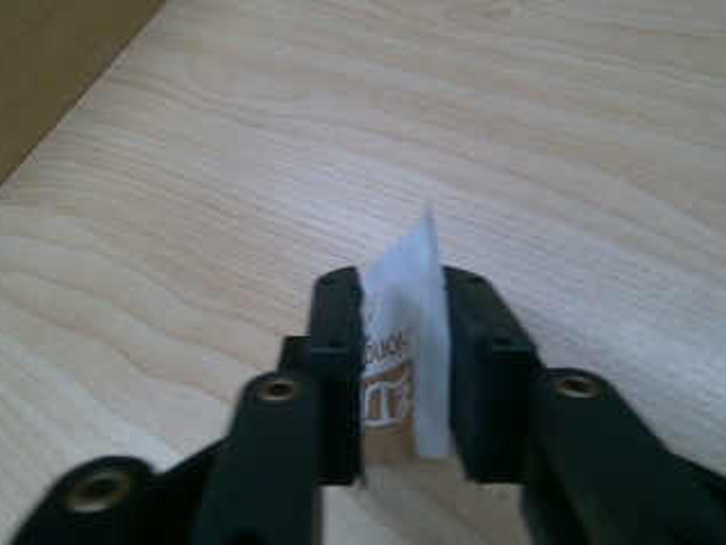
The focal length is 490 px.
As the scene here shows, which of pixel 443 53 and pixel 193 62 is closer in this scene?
pixel 443 53

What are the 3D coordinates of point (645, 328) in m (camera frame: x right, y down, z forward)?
(0.077, 0.015, 0.135)

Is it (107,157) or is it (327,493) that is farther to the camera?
(107,157)

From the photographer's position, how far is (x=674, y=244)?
14.3cm

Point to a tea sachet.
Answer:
(407, 341)

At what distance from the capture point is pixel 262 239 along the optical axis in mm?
180

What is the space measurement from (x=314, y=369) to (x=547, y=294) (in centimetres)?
9.6

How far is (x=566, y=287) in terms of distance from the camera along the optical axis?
0.146 metres

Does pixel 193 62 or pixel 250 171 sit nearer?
pixel 250 171

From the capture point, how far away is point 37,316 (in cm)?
19.1

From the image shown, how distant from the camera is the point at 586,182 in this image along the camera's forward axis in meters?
0.159

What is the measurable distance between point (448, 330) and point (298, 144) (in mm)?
132

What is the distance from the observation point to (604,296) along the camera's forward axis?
142 millimetres

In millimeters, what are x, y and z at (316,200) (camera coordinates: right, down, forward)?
(-17, -26, 183)

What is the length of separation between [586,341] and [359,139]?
4.28 inches

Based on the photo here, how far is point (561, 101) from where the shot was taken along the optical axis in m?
0.176

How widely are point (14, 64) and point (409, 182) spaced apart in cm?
19.2

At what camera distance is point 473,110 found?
7.22 inches
